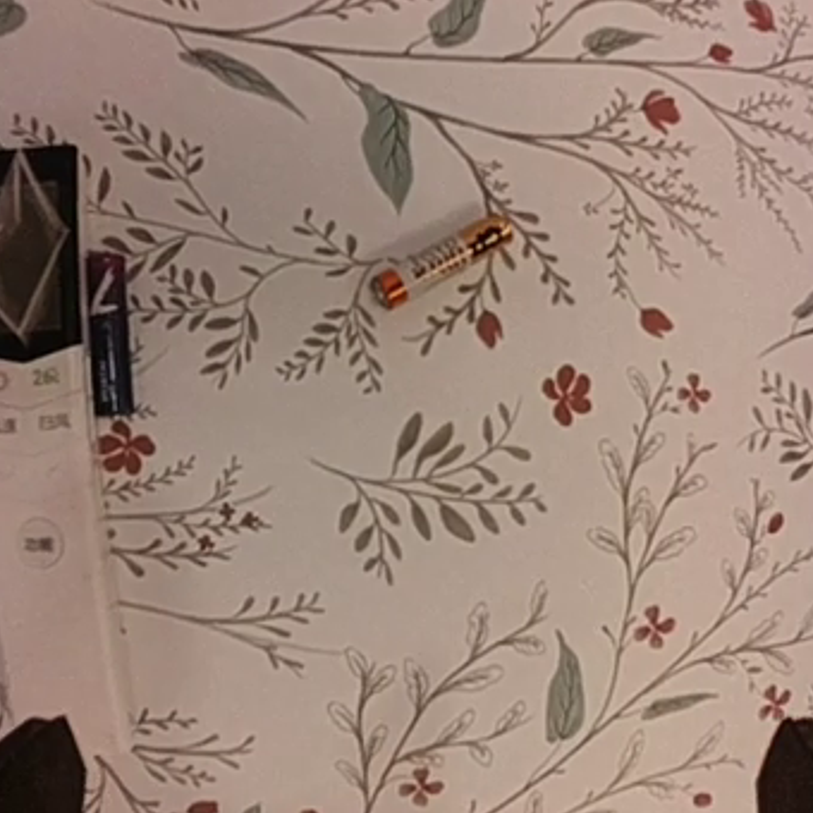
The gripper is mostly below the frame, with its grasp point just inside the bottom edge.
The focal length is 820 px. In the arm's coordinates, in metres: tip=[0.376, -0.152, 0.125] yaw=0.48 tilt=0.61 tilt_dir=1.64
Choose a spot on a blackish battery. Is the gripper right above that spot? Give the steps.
Blackish battery: pixel (104, 266)
Going straight down, the gripper lands at: (296, 610)
Offset right in the picture ~ -0.054 m
Offset up in the picture ~ 0.090 m
Picture right, in the arm's axes = (cos(yaw), sin(yaw)) = (cos(0.48), sin(0.48)) = (0.887, 0.462)
Picture up, in the arm's axes = (-sin(yaw), cos(yaw)) = (-0.462, 0.887)
Move = offset right * picture right + offset up * picture up = -0.054 * (0.887, 0.462) + 0.090 * (-0.462, 0.887) = (-0.089, 0.055) m
New position = tip + move = (0.376, -0.152) + (-0.089, 0.055) = (0.287, -0.097) m
Distance to move = sqrt((-0.089)**2 + 0.055**2) = 0.105 m
Lined up (within 0.02 m)? 0.105 >= 0.02, so no
